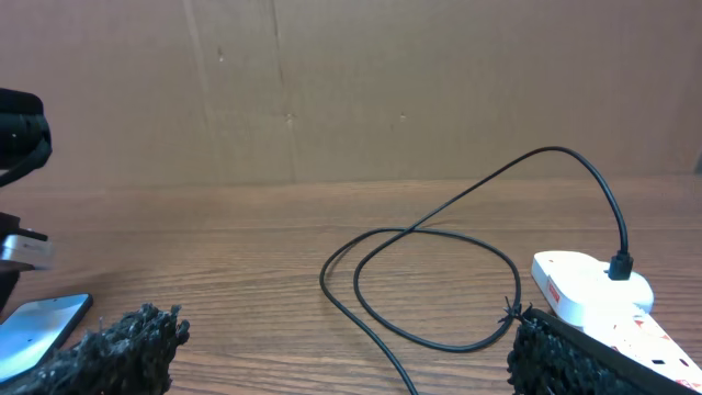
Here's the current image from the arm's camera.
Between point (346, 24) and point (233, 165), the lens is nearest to point (346, 24).
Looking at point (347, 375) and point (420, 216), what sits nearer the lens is point (347, 375).
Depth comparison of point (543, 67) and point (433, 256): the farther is point (543, 67).
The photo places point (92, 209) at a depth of 61 cm.
